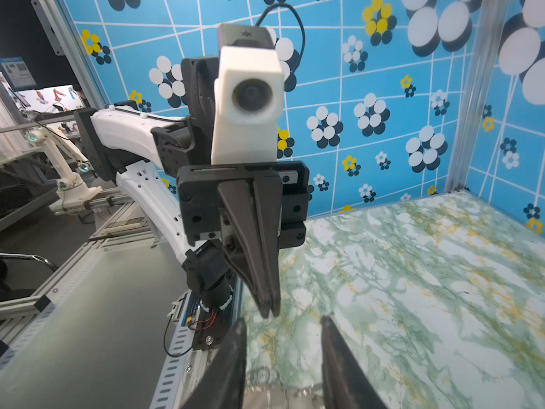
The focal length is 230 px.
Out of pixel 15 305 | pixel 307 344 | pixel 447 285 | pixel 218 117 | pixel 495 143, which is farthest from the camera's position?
pixel 495 143

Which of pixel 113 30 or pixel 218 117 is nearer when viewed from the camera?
pixel 218 117

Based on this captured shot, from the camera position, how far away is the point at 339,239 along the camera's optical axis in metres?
0.627

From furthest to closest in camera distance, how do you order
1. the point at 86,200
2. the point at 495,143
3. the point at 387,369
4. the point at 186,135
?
the point at 86,200 → the point at 495,143 → the point at 387,369 → the point at 186,135

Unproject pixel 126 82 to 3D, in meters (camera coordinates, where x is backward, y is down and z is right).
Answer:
(-0.581, -0.287, -0.368)

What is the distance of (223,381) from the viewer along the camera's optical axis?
66 mm

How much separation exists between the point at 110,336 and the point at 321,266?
47.8cm

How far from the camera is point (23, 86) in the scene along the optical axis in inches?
24.22

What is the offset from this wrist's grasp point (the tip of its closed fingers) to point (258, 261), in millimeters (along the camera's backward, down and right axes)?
(-29, -20, -10)

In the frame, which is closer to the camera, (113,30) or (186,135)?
(186,135)

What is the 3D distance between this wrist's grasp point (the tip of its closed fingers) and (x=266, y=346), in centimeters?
37.6

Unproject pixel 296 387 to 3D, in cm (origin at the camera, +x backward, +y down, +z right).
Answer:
(-36.1, 26.6, 3.8)

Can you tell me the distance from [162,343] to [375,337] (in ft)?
1.318

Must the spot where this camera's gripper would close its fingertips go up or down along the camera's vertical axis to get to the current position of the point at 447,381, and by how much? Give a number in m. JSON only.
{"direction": "down", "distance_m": 0.195}

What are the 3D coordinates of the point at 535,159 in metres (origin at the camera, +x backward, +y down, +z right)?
(-0.538, -0.102, 0.644)

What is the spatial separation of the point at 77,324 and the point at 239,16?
29.74 inches

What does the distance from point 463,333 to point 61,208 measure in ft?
4.797

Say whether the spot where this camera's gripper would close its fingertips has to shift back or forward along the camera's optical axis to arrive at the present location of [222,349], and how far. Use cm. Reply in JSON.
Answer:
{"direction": "back", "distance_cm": 2.0}

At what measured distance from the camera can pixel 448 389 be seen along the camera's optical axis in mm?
328

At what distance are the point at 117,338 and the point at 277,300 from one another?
52.9 cm

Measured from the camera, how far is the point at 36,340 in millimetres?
512

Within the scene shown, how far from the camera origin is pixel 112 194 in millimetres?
1103

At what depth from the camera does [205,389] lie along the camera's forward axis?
0.205 feet

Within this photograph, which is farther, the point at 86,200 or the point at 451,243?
the point at 86,200

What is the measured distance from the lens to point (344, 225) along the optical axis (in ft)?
2.220

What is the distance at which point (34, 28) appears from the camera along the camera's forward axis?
1.929 feet

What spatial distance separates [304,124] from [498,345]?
1.927 ft
